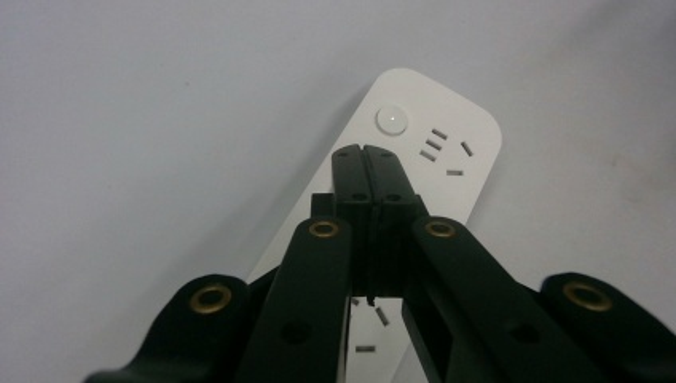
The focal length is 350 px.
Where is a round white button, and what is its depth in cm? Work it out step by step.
Location: (391, 115)
Endpoints: (377, 120), (407, 120)
Apparent span = 407 − 377 = 30 px
True span ≈ 1.4 cm
Depth = focal length × true span / apparent span = 350 × 1.4 / 30 = 16.3 cm
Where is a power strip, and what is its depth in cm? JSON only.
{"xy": [413, 118], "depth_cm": 16.4}
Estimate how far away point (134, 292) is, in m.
0.159
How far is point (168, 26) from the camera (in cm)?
20.2
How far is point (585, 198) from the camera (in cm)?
19.5
